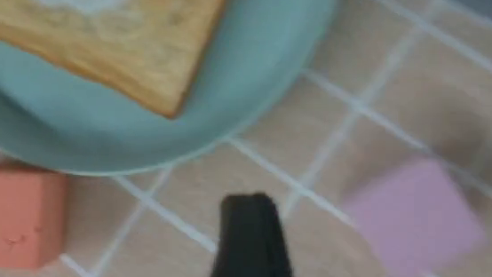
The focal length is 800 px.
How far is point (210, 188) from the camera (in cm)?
33.0
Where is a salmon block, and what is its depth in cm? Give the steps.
Position in the image: (10, 218)
Edge pixels: (7, 268), (14, 163)
Apparent span = √((14 - 7)² + (268 - 163)²) = 105 px
Physical span ≈ 4.0 cm
Depth = focal length · physical span / apparent span = 800 · 4.0 / 105 = 30.5 cm
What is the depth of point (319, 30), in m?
0.306
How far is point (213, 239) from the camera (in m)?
0.328
